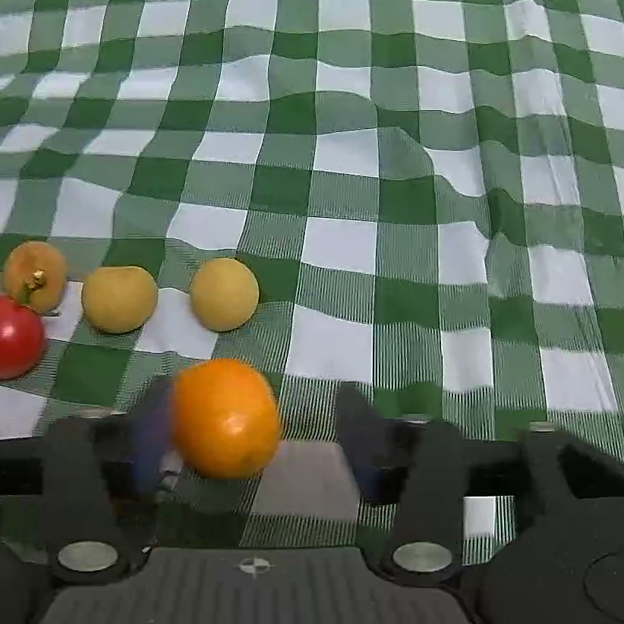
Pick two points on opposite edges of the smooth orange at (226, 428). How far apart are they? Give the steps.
Real size ≈ 2.9 cm
Edge pixels: (226, 358), (226, 478)
Size in the image = 478 - 358 = 120 px
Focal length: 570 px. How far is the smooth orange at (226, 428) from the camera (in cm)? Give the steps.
Distance = focal length × real size / size in the image = 570 × 2.9 / 120 = 13.8 cm
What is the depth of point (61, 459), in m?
0.08
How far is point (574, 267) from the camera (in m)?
0.23
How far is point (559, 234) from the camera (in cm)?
24.6
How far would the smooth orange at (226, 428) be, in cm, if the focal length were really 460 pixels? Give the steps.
Distance = focal length × real size / size in the image = 460 × 2.9 / 120 = 11.1 cm
